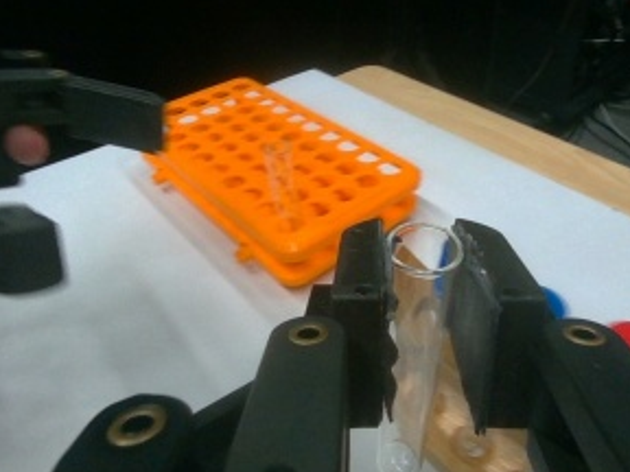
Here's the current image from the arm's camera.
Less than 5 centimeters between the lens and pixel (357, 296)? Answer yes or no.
no

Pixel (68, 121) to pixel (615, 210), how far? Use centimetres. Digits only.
36.4

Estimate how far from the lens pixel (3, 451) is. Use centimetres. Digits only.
26.4

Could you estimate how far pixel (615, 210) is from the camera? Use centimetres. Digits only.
34.6

